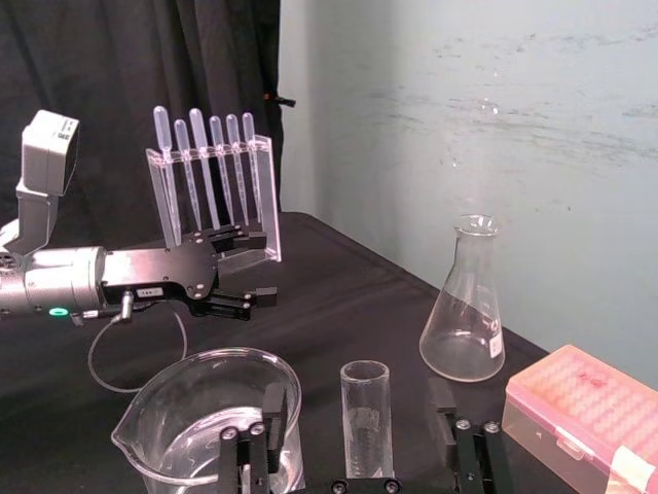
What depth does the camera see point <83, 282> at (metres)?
The camera is 0.336 m from point <83, 282>.
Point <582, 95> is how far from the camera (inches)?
Its depth is about 22.7 in.
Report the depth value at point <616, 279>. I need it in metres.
0.599 m.
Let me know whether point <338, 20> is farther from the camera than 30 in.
yes
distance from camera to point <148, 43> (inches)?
About 37.2 in from the camera.
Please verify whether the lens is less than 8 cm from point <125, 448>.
no
